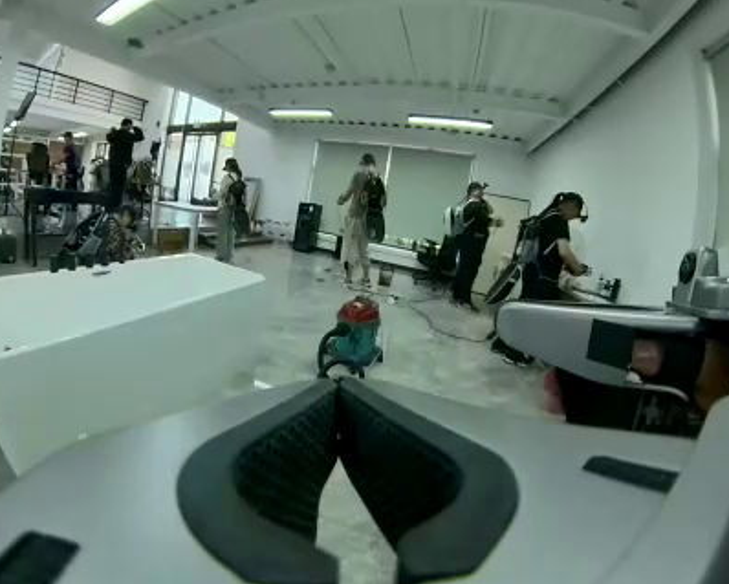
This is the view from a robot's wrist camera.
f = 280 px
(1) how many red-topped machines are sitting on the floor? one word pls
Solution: One
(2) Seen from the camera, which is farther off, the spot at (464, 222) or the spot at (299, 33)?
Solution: The spot at (464, 222).
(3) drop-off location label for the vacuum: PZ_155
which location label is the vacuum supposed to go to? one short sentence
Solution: The vacuum should go to PZ_155.
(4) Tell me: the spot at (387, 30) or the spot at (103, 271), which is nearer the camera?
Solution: The spot at (103, 271).
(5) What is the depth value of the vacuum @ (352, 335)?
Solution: 1.97 m.
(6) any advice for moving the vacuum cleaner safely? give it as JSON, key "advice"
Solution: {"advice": "Switch it off and unplug it first, keep the hose and any cord from snagging, and move it by its handle if it has one, keeping it upright."}
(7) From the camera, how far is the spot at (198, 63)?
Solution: 2.67 m.
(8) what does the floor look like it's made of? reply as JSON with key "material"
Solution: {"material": "polished concrete or similar smooth stone-like surface"}
